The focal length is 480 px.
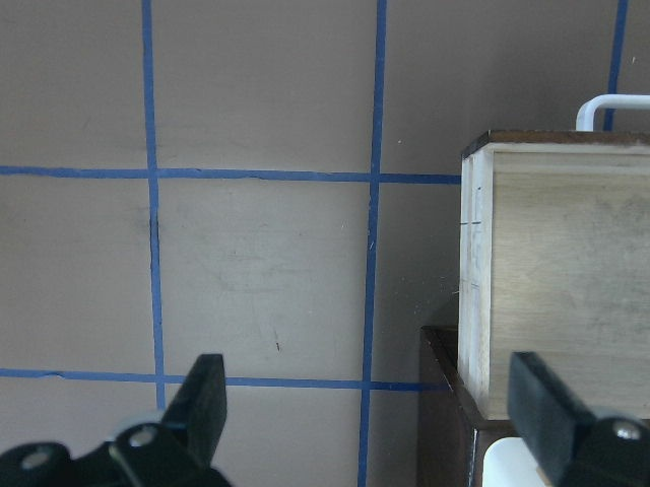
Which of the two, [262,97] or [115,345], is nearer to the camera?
[262,97]

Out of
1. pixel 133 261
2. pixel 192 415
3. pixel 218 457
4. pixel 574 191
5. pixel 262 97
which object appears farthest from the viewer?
pixel 218 457

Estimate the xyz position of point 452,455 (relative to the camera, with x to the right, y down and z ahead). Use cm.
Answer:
(9.6, 17.2, 38.3)

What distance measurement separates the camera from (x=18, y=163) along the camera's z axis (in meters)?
0.516

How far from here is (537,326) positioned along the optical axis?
0.404 m

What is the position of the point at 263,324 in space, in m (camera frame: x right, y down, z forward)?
(-0.079, 0.093, 0.538)

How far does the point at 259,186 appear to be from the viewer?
20.21 inches

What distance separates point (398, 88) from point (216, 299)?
303 millimetres

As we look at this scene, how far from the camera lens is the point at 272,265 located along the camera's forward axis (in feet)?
1.730

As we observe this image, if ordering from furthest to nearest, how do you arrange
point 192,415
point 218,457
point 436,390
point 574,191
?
1. point 218,457
2. point 436,390
3. point 574,191
4. point 192,415

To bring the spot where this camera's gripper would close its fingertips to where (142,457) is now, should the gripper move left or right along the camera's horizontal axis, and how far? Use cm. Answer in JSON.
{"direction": "left", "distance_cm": 4.8}

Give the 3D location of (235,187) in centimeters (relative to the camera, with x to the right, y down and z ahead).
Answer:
(-10.6, -6.0, 51.4)

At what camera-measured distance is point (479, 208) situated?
0.362 meters

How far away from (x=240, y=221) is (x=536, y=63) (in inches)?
13.85

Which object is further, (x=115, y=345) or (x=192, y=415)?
(x=115, y=345)

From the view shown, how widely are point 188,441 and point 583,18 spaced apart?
0.541 m

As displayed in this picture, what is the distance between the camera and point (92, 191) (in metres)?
0.519

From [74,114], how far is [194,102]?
130 millimetres

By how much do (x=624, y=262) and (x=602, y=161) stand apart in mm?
94

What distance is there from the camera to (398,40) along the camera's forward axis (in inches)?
19.14

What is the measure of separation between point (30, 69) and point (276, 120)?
0.265 meters

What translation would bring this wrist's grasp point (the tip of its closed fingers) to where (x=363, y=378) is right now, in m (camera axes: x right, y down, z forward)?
(0.023, 0.119, 0.386)

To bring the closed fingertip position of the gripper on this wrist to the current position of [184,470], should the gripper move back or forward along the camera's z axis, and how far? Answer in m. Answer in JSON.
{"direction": "back", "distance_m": 0.079}

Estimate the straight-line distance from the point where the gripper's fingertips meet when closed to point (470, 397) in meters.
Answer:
0.243

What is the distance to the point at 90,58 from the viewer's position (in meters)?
0.496

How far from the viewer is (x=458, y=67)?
48.9cm

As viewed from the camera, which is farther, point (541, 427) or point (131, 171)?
point (131, 171)
